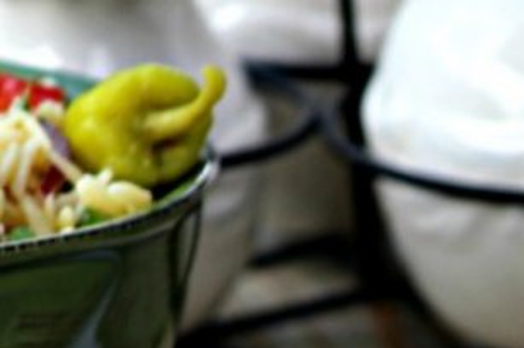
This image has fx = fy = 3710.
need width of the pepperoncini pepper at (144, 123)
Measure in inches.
The pepperoncini pepper at (144, 123) is approximately 1 in in width.
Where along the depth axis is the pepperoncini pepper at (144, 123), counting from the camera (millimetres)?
The camera sees the pepperoncini pepper at (144, 123) at a depth of 848 mm.
